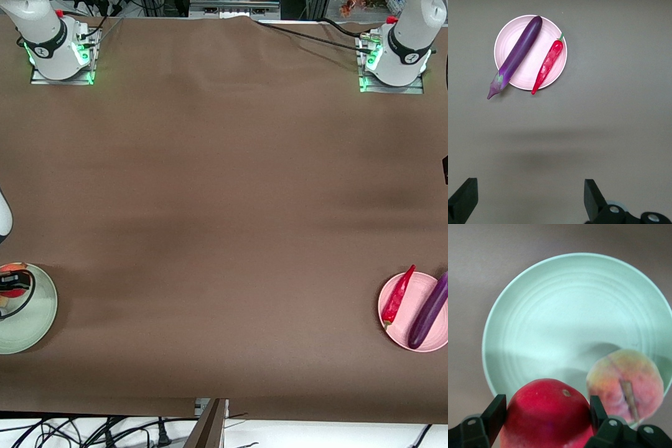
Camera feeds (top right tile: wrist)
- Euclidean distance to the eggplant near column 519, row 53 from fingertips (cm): 37.6
